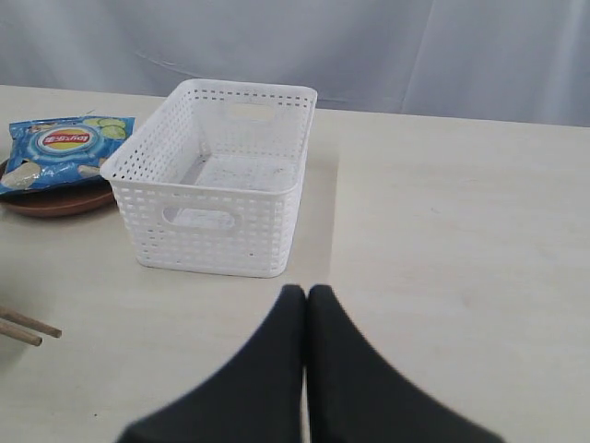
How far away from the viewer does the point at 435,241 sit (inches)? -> 16.7
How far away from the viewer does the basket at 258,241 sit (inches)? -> 13.8
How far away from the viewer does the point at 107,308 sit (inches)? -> 13.7
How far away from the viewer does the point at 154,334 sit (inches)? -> 12.9
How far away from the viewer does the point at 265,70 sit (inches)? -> 39.5
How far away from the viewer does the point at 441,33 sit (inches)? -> 35.9
